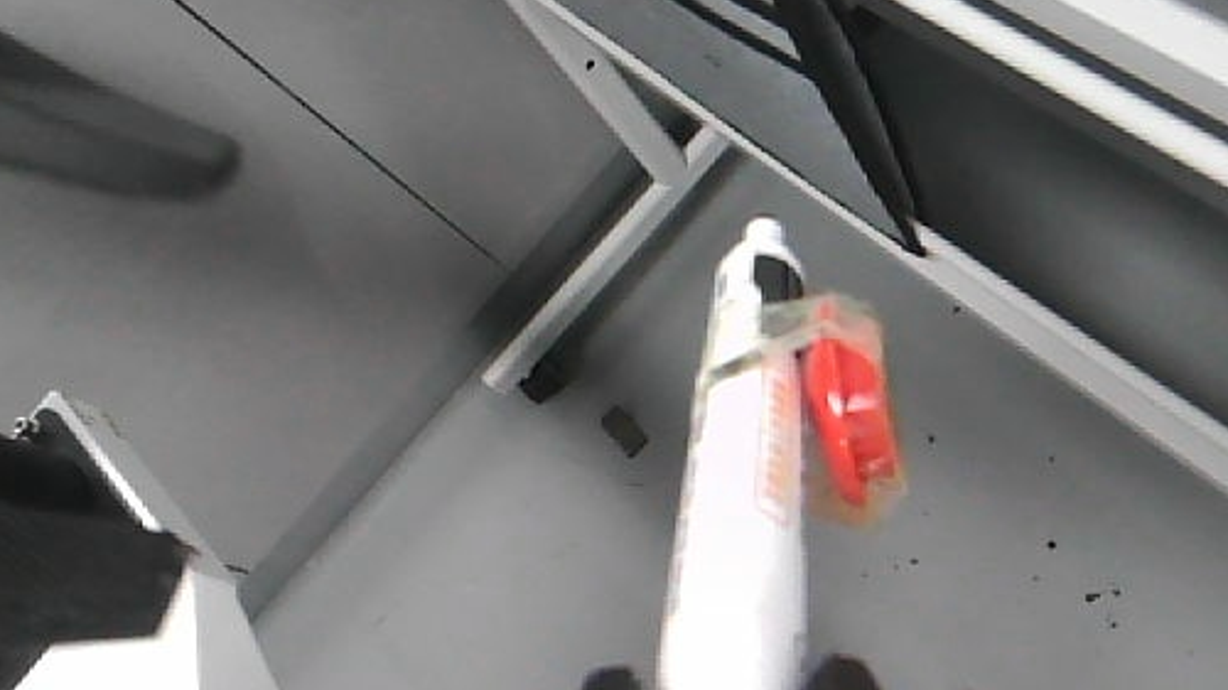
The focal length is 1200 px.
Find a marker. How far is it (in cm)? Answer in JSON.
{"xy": [735, 651], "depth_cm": 11.0}
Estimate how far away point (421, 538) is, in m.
1.30
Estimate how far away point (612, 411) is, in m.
1.26
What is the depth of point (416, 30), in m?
0.95
